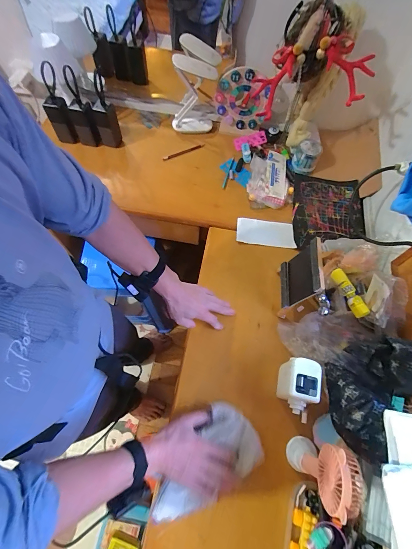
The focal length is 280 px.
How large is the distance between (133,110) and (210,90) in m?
0.291

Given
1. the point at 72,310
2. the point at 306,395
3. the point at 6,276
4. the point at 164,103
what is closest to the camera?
the point at 6,276

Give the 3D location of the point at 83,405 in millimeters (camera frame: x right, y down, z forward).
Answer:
(-217, 233, 493)

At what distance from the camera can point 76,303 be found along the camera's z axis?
0.369 m

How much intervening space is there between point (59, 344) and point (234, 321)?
0.434 m

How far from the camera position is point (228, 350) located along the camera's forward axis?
668mm

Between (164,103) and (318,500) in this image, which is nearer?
(318,500)

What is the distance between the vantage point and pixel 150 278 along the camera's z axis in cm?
54.1

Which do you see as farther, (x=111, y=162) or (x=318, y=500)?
(x=111, y=162)

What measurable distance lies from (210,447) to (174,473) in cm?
7.6

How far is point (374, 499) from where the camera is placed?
516 mm

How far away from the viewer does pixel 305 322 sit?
2.099ft

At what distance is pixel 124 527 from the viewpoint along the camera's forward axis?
36.75 inches

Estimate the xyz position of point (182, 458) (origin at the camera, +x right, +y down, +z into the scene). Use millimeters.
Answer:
(-43, 333, 502)

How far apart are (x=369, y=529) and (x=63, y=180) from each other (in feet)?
2.486

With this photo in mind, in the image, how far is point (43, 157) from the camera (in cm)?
31.3

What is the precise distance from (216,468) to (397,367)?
376 mm

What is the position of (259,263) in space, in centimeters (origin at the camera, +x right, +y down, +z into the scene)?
(14.8, -2.9, 76.2)

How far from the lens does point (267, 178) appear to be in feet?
2.854

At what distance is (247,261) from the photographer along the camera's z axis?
0.761 m

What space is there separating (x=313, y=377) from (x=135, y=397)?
0.972 m

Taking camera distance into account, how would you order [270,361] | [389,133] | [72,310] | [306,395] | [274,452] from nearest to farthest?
[72,310] < [306,395] < [274,452] < [270,361] < [389,133]

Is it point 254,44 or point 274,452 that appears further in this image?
point 254,44
